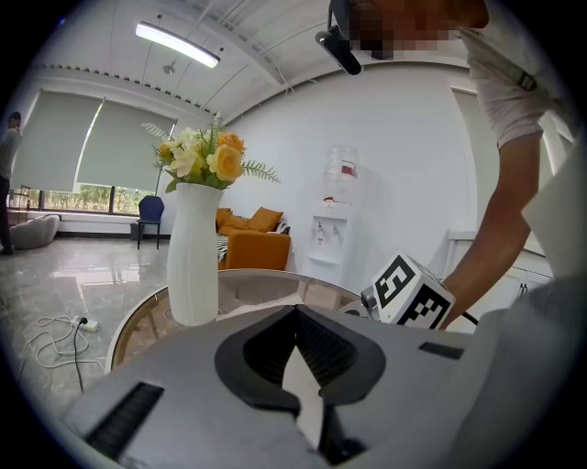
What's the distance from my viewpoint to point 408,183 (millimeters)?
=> 878 millimeters
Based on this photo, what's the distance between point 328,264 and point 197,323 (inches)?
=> 33.1 inches
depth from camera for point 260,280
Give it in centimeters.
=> 47.7 centimeters
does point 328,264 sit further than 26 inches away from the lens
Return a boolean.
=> true
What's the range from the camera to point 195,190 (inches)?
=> 6.8 inches
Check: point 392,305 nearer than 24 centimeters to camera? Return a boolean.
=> true
